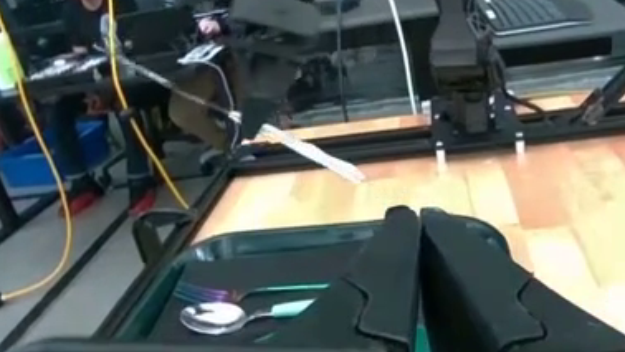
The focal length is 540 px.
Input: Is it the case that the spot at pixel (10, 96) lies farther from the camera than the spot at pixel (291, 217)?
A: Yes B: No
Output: A
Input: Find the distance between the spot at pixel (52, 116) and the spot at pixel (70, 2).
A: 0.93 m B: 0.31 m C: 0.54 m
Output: C
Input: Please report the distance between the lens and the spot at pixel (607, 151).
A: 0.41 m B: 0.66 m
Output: B
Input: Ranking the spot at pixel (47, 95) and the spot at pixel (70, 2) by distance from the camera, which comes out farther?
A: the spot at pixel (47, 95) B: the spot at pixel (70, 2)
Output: B
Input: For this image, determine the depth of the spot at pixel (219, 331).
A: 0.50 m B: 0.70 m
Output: A
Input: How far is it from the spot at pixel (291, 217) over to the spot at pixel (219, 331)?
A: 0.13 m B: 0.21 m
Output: B
